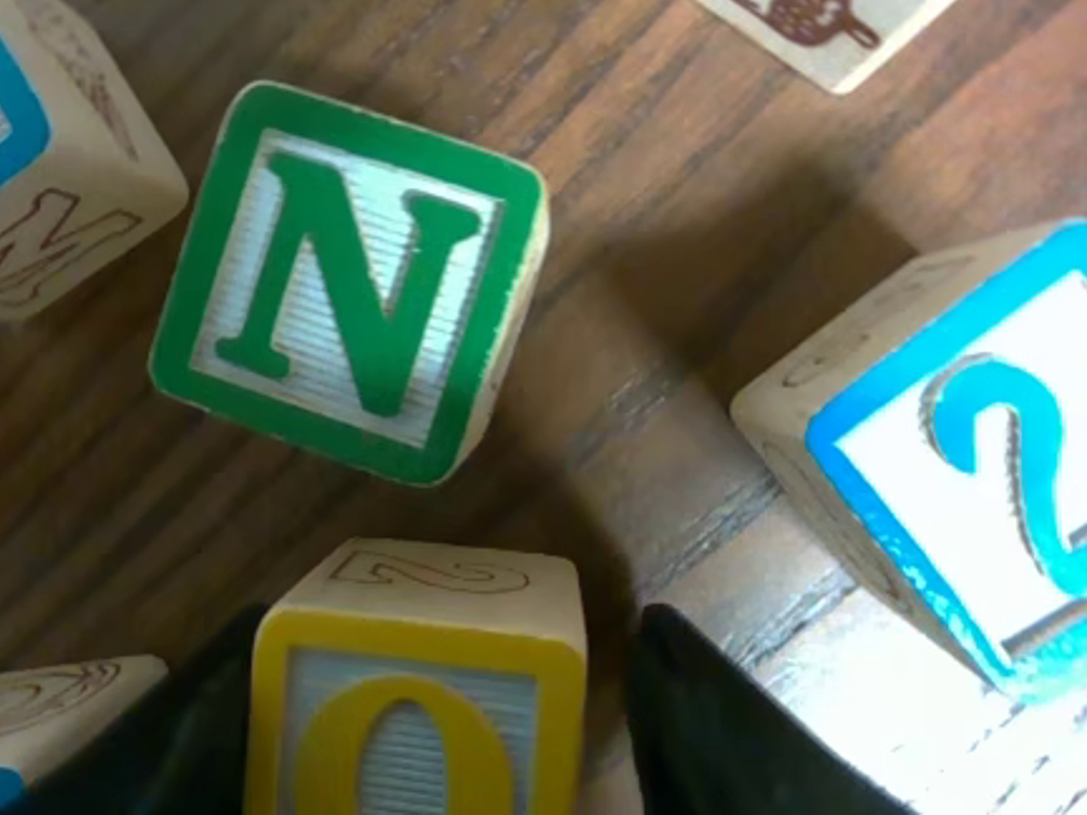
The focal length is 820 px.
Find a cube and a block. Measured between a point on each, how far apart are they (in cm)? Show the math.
Cube: pixel (423, 642), depth ≈ 7.0 cm
Block: pixel (368, 237), depth ≈ 7.2 cm
Gap in the image plane ≈ 3.5 cm
Depth gap = 7.2 − 7.0 = 0.2 cm
Distance = √(gap in the image plane² + depth gap²) = √(3.5² + 0.2²) = 3.5 cm
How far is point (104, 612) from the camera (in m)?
0.11
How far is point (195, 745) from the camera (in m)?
0.07
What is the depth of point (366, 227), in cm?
7.2
